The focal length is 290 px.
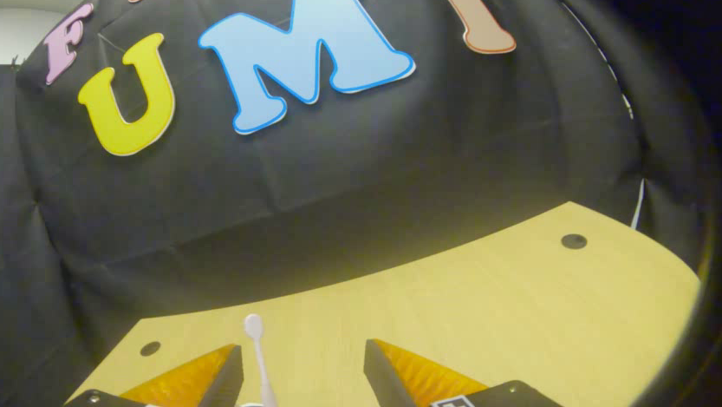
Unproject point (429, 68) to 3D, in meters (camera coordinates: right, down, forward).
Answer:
(0.133, -0.266, 0.428)

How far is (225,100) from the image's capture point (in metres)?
0.45

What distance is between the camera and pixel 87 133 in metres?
0.42

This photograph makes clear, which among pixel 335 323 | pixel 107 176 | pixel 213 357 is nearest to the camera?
pixel 213 357

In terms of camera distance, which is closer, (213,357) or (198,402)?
(198,402)

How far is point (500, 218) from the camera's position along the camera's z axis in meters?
0.53

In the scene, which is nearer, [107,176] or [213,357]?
[213,357]

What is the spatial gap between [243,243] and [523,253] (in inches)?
21.95

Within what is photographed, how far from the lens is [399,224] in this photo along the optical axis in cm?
52.9

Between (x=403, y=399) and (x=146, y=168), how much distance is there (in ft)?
2.15

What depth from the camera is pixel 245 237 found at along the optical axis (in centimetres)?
53.8

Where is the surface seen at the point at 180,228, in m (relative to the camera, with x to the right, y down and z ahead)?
(-0.398, 0.058, 0.527)

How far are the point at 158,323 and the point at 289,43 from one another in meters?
0.72

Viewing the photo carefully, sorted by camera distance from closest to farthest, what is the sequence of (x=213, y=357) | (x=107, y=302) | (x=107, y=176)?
(x=213, y=357) < (x=107, y=176) < (x=107, y=302)

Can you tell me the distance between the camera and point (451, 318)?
1.144 ft

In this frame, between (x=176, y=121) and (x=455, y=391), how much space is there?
2.052 ft

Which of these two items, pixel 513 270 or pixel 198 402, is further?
pixel 513 270

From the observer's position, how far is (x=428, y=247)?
1.791ft

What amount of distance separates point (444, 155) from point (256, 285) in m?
0.50

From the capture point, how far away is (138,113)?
440 millimetres

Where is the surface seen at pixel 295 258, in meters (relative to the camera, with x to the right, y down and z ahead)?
(-0.133, 0.127, 0.551)

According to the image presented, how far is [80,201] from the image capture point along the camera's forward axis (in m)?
0.46

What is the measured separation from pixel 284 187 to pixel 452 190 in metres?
0.32
